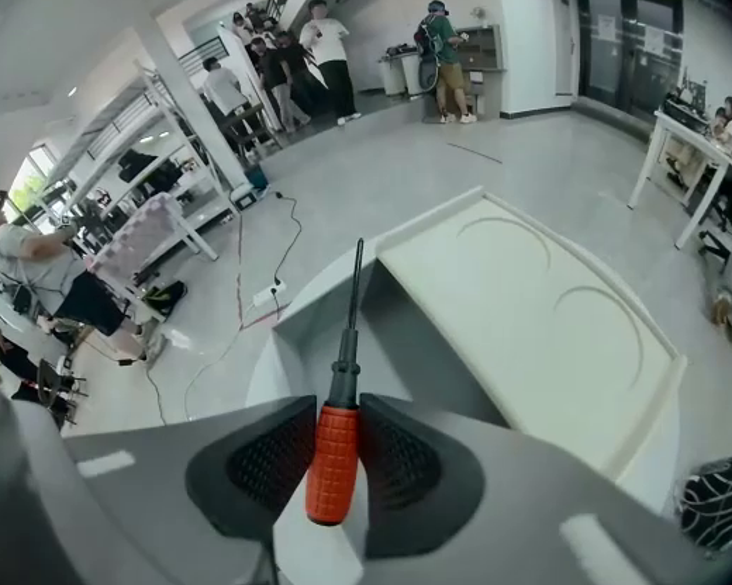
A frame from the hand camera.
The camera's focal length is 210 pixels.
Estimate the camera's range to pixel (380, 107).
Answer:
About 2.52 meters from the camera.
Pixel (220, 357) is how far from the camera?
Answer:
The depth is 1.06 meters.
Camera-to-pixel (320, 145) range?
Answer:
That's 2.45 meters.
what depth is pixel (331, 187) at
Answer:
The camera is 1.89 meters from pixel (331, 187).
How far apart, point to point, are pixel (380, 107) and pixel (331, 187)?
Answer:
They're about 1.86 meters apart.
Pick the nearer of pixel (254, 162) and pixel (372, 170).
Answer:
Pixel (372, 170).
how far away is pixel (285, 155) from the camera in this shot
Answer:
Its depth is about 2.36 meters.
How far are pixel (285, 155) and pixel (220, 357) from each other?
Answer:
Around 2.54 meters, point to point.
